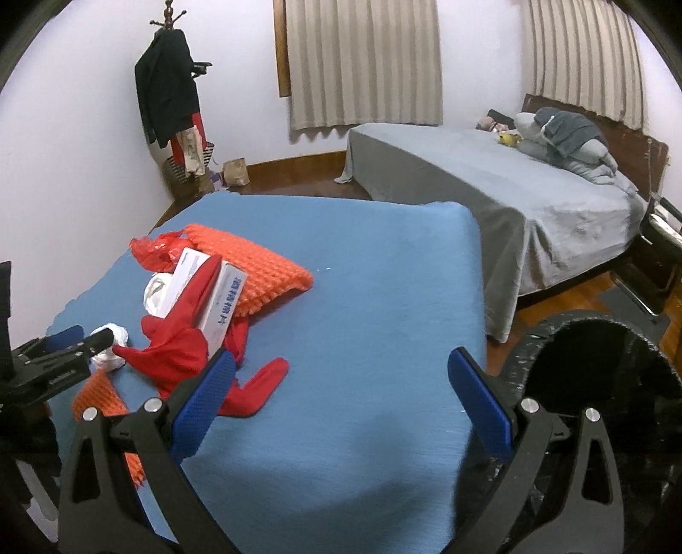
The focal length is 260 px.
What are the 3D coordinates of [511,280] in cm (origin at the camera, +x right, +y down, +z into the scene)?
(49.3, 0.2, 64.8)

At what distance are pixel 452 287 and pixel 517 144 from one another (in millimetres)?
1951

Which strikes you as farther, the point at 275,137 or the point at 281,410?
the point at 275,137

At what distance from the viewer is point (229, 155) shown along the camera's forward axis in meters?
2.108

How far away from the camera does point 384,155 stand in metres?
1.370

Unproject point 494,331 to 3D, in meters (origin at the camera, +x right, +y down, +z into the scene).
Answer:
(0.500, 0.172, 0.747)

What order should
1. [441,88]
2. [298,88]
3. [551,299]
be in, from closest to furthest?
[551,299] → [298,88] → [441,88]

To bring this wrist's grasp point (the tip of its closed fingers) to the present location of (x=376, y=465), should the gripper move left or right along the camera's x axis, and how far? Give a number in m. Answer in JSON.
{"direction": "right", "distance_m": 0.020}

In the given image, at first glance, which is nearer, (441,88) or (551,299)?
(551,299)

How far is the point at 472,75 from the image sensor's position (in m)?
1.956

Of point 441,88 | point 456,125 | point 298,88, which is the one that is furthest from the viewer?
point 456,125

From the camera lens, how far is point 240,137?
2031 millimetres

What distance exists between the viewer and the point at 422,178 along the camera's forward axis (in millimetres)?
1034

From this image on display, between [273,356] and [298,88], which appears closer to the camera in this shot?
[273,356]

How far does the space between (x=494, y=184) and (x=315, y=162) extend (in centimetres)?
195.7

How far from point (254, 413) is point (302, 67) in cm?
249.2

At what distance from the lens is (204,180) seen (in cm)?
170.9

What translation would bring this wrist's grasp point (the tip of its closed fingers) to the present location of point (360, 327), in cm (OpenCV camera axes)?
(1.5, 0.6, 10.2)

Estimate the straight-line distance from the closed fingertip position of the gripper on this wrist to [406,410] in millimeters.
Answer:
82

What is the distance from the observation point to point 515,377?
15.4 cm

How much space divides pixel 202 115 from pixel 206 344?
2536 millimetres

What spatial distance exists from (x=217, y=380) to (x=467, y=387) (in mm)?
97

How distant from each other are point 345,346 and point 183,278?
14.8cm

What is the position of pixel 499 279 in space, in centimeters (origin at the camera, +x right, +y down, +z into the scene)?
(47.1, -0.1, 68.5)

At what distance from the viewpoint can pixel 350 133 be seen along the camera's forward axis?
1.828 m

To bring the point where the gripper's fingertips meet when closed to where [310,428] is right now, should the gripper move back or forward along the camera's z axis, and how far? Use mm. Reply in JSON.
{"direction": "forward", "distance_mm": 32}

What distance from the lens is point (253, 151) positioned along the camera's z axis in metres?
2.154
